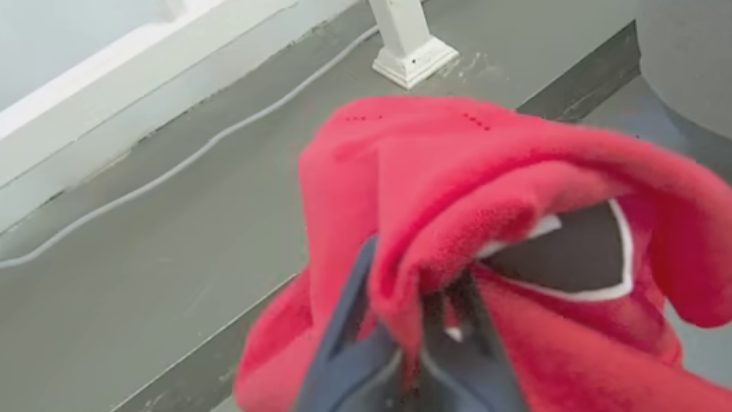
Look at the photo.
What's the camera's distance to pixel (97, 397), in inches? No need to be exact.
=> It's 23 in away.
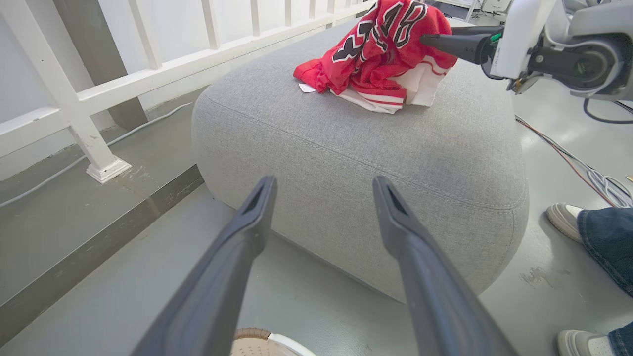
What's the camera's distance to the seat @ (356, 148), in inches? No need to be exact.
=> It's 12 in away.
